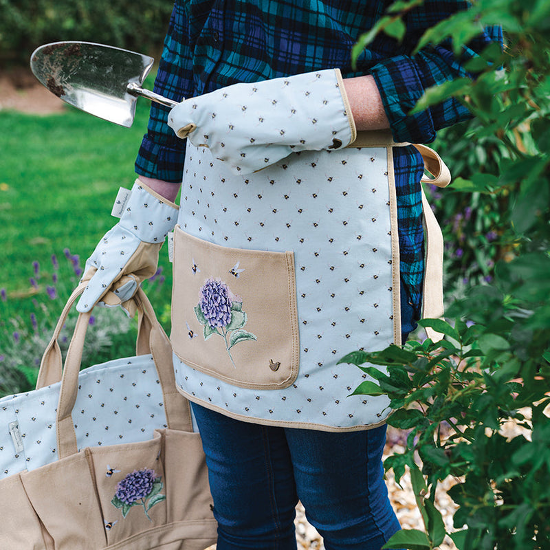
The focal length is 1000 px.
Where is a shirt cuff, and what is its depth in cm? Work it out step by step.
Location: (403, 99)
Opposite edges: (389, 58), (419, 142)
Size in the image = sqrt((419 - 389)**2 + (142 - 58)**2) = 89 px
True size ~ 10.7 cm
Depth = focal length * true size / size in the image = 1000 * 10.7 / 89 = 120.2 cm
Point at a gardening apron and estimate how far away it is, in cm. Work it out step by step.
Location: (286, 284)
Opposite edges: (261, 423), (313, 152)
Size in the image = sqrt((313 - 261)**2 + (423 - 152)**2) = 276 px
True size ~ 35.5 cm
Depth = focal length * true size / size in the image = 1000 * 35.5 / 276 = 128.6 cm
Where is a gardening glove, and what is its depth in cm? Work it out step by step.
Location: (267, 119)
Opposite edges: (174, 130), (350, 110)
Size in the image = sqrt((350 - 174)**2 + (130 - 110)**2) = 177 px
True size ~ 21.2 cm
Depth = focal length * true size / size in the image = 1000 * 21.2 / 177 = 119.8 cm
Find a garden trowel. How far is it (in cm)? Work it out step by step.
Location: (96, 78)
Opposite edges: (31, 58), (176, 103)
Size in the image = sqrt((176 - 31)**2 + (103 - 58)**2) = 152 px
True size ~ 22.2 cm
Depth = focal length * true size / size in the image = 1000 * 22.2 / 152 = 146.1 cm
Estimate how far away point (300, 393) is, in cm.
130.9
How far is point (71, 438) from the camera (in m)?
1.527
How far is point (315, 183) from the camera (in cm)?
124.9
